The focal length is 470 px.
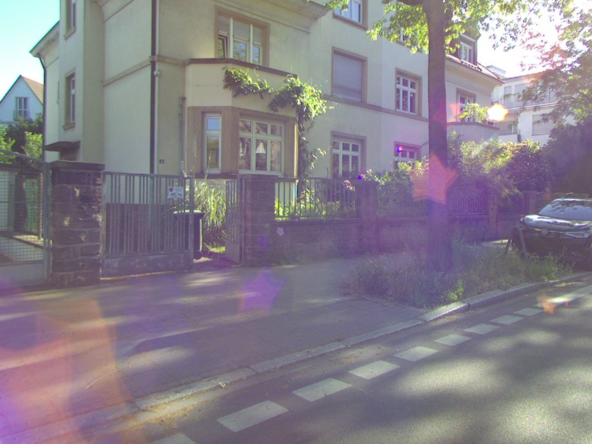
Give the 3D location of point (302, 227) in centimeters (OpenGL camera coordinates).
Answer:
(15, -10, -1011)

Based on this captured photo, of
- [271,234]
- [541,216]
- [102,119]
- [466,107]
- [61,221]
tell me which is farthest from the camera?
[466,107]

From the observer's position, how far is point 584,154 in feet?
82.7

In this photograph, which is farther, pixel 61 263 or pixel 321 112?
pixel 321 112

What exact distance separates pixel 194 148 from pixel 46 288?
6345mm

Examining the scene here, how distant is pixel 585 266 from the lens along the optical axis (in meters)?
10.8

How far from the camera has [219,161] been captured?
529 inches

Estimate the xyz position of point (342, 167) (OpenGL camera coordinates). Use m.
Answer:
(1.85, 2.09, -18.41)

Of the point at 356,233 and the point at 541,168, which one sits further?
the point at 541,168

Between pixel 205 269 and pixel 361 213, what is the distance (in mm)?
4454

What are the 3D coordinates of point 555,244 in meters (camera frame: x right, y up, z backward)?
(5.98, -0.50, -10.53)

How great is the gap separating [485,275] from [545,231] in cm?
371

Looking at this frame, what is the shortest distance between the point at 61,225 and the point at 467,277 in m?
6.38

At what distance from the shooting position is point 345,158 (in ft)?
69.0

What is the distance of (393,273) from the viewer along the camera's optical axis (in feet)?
26.0

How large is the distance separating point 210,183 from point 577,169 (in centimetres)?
2228

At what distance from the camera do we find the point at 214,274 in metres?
8.12

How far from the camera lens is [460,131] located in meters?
22.6

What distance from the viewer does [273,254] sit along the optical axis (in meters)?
9.62

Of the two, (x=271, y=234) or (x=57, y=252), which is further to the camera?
(x=271, y=234)

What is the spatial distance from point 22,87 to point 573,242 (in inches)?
2336

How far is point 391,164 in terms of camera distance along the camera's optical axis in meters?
20.1

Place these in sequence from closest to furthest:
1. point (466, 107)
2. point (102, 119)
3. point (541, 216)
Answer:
1. point (541, 216)
2. point (102, 119)
3. point (466, 107)
